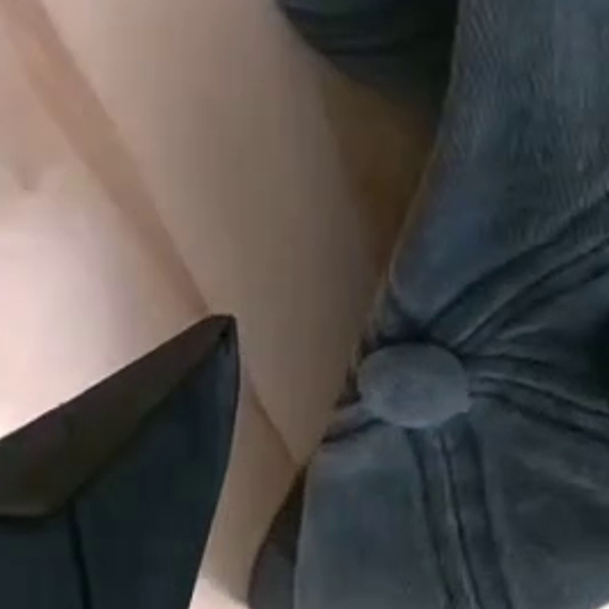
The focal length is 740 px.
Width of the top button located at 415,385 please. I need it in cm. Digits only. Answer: 1.6
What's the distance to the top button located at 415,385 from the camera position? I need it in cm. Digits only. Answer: 10.4
